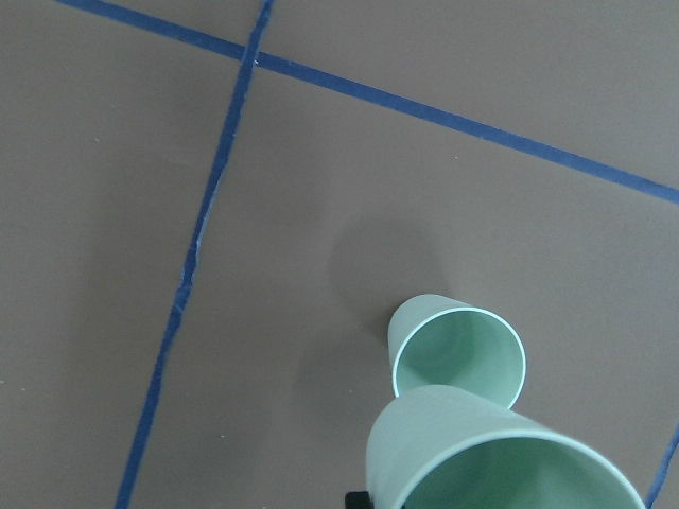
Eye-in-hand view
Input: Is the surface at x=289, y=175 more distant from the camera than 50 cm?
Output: No.
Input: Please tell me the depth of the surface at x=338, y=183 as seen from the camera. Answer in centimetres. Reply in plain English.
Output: From the lens, the surface at x=338, y=183 is about 33.7 cm away.
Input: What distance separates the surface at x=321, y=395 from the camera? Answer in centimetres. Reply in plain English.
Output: The surface at x=321, y=395 lies at roughly 35.6 cm from the camera.
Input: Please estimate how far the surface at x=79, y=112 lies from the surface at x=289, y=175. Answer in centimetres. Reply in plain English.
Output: The surface at x=289, y=175 lies at a distance from the surface at x=79, y=112 of about 14.2 cm.
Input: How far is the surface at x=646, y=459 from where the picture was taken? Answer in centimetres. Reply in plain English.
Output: The estimated depth of the surface at x=646, y=459 from the camera is 38.1 cm.
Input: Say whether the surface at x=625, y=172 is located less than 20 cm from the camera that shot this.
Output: No.
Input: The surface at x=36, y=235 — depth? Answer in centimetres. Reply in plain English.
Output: The camera sees the surface at x=36, y=235 at a depth of 32.9 cm.
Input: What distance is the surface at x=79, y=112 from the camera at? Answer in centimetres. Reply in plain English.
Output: The z-distance from the camera to the surface at x=79, y=112 is 32.1 cm.
